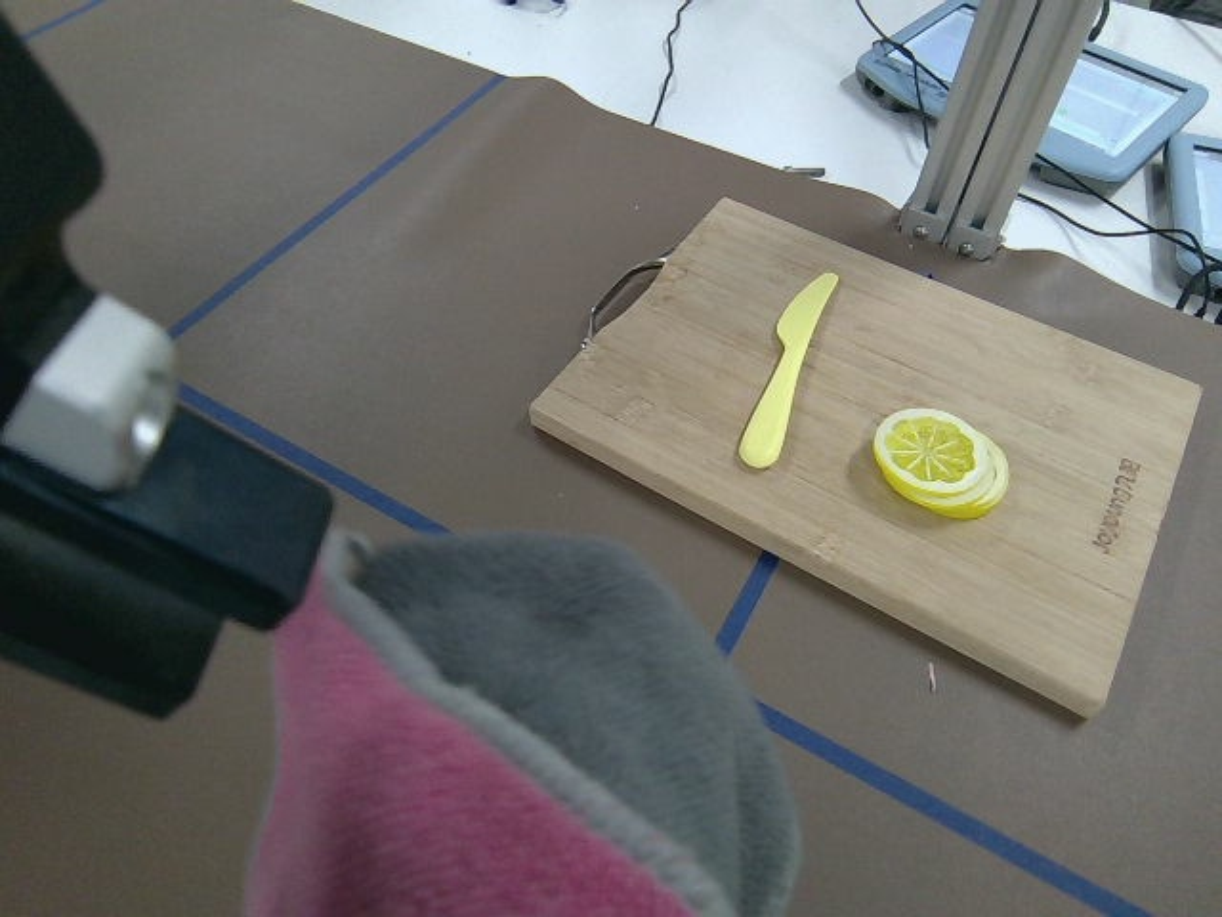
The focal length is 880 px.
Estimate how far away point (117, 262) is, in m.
0.60
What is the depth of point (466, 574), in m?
0.17
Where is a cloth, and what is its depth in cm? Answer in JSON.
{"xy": [520, 736], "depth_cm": 13.9}
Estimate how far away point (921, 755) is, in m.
0.40
